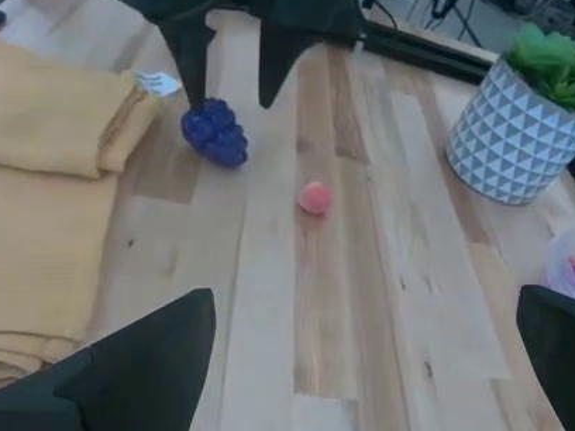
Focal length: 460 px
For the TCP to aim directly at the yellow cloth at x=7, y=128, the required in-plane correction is 243 millimeters to the left and 5 millimeters up.
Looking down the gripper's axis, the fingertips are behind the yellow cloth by 240 millimeters.
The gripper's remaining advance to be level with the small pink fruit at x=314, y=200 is 282 millimeters.
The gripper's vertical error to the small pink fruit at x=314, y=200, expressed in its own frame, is 63 millimeters down.
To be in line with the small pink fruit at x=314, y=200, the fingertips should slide 19 millimeters to the left.
